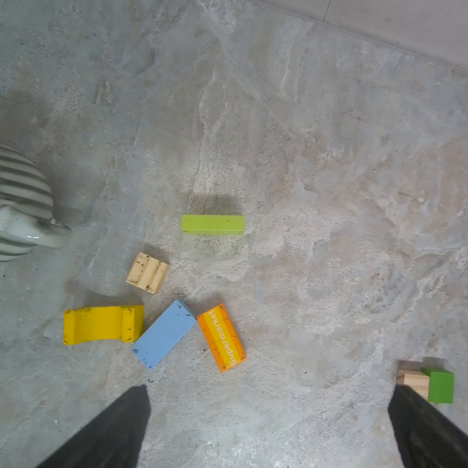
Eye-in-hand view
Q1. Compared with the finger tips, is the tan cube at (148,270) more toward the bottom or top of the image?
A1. top

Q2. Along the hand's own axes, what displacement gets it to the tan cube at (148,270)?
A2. 116 millimetres to the left, then 45 millimetres down, then 162 millimetres forward

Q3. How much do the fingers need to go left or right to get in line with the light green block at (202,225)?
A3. 62 millimetres to the left

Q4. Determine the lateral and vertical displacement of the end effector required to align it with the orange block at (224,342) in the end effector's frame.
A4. 43 millimetres to the left, then 107 millimetres down

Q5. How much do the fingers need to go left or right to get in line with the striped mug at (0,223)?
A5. 196 millimetres to the left

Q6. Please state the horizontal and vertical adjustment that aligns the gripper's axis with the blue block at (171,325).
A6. 93 millimetres to the left, then 89 millimetres down

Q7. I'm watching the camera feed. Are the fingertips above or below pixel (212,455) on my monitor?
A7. above

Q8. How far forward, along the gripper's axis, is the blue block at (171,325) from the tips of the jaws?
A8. 138 millimetres

